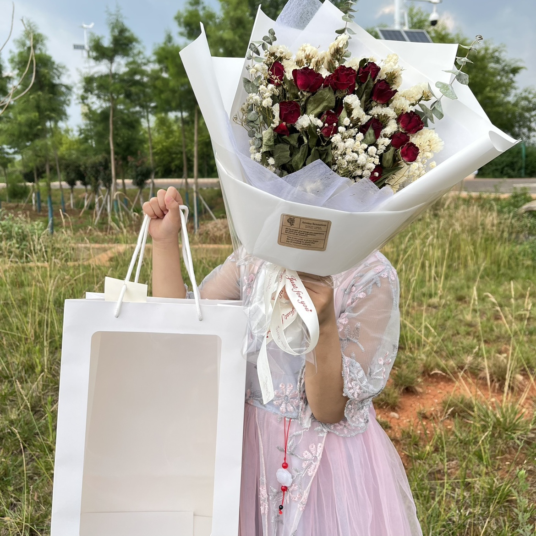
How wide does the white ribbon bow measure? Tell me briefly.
Roughly 7.9 cm.
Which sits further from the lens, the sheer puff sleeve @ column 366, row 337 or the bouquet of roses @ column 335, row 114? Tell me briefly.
The sheer puff sleeve.
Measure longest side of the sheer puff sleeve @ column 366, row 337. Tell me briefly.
around 30.7 cm
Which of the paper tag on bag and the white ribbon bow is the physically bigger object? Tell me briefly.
In real life, the white ribbon bow.
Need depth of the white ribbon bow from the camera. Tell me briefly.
97.1 cm.
